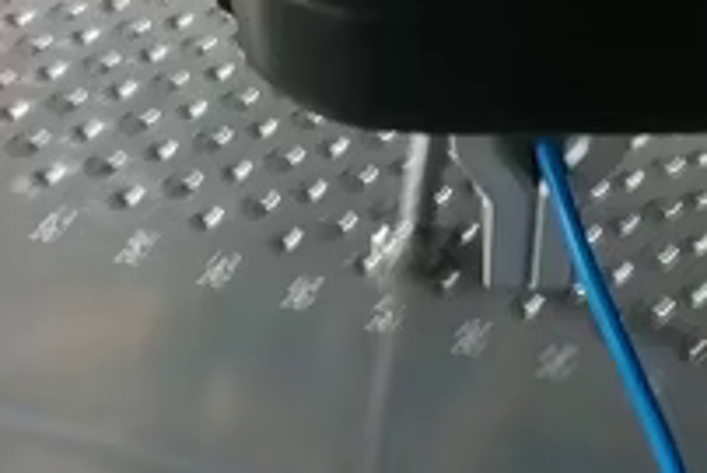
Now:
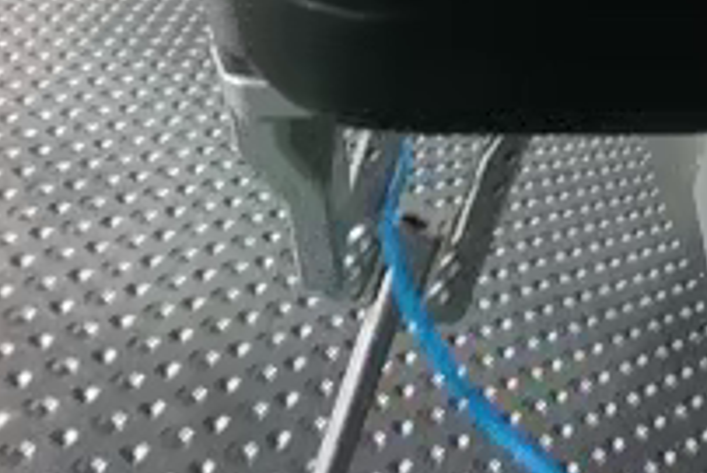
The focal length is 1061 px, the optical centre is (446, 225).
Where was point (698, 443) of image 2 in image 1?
out of view
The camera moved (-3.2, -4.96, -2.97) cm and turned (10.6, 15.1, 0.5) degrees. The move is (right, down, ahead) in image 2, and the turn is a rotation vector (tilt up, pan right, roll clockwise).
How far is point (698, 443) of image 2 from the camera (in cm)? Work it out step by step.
In image 1: out of view, so can't triangulate
Depth by eye ≈ 40.3 cm
